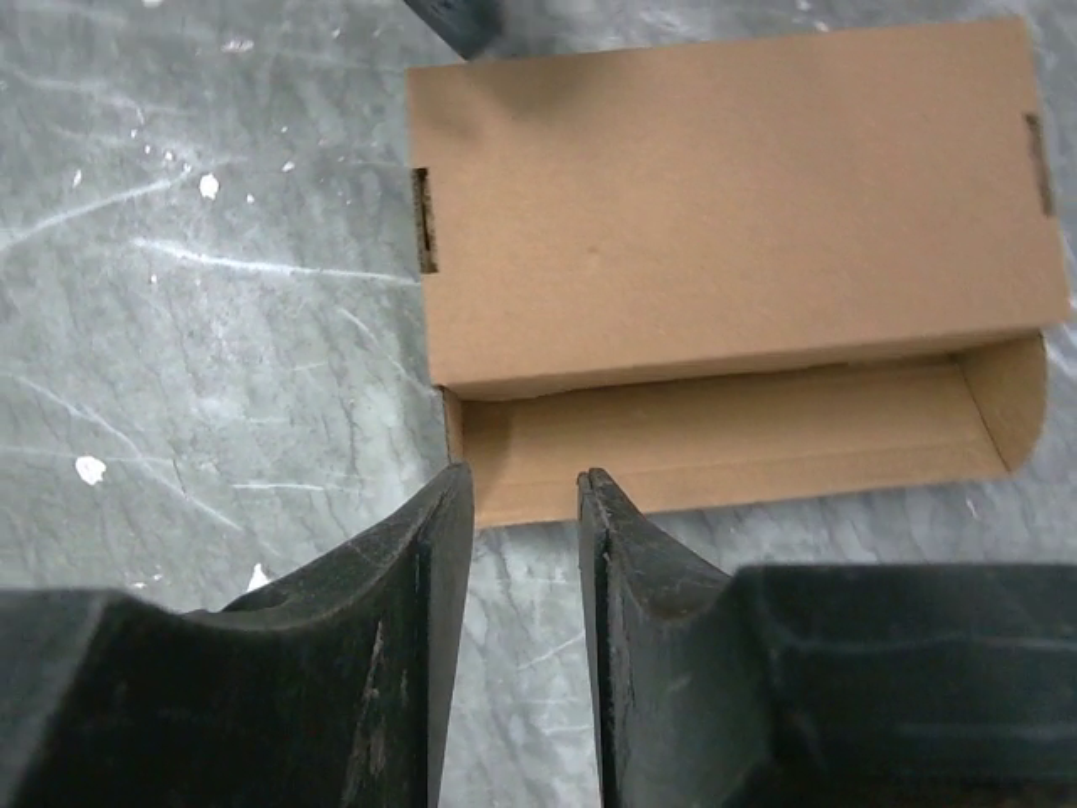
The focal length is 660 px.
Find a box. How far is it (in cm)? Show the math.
Pixel: (758, 270)
Edge pixels: (723, 44), (763, 500)
Size in the image = sqrt((763 - 723)^2 + (500 - 44)^2) = 458 px
Physical size: about 13.6 cm
Depth = focal length * physical size / size in the image = 660 * 13.6 / 458 = 19.6 cm
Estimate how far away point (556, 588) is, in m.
0.228
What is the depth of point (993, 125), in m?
0.187
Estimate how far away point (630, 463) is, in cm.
21.4
